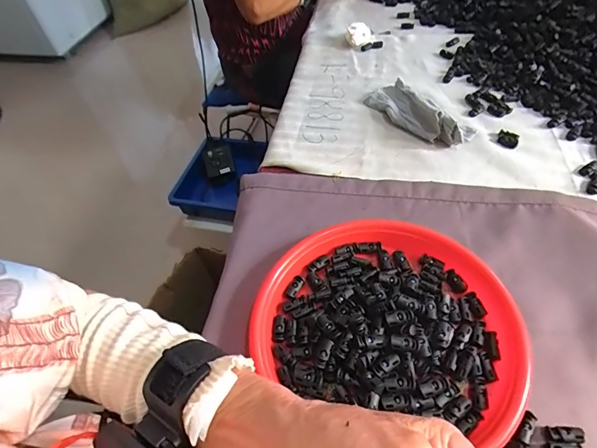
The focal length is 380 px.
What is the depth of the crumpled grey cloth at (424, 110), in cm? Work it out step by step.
Opposite edges: (378, 88), (459, 144)
Physical span: about 15.2 cm
Apparent span = sqrt((459 - 378)^2 + (144 - 88)^2) = 98 px
Distance = focal length * physical span / apparent span = 380 * 15.2 / 98 = 58.9 cm
